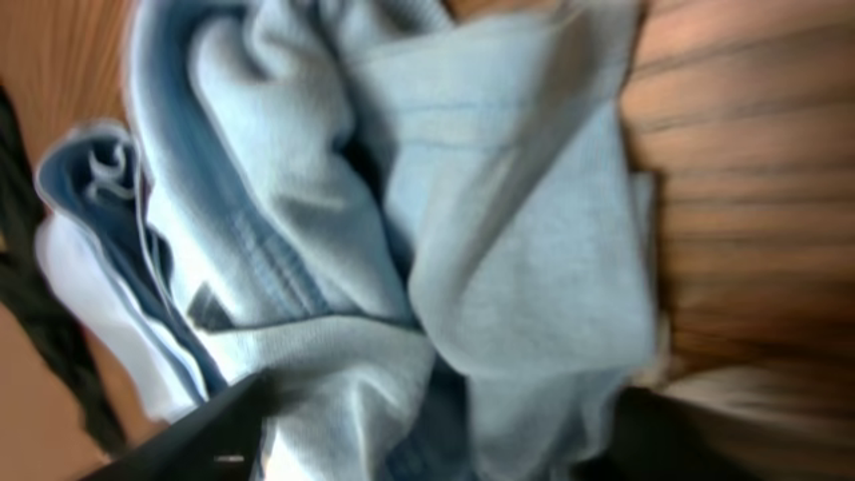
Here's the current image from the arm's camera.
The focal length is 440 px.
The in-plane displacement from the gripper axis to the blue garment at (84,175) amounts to 140 mm to the left and 21 mm up.
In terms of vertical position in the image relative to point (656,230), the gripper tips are further down.
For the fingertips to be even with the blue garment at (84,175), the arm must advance 99 mm.
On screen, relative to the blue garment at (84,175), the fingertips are lower.
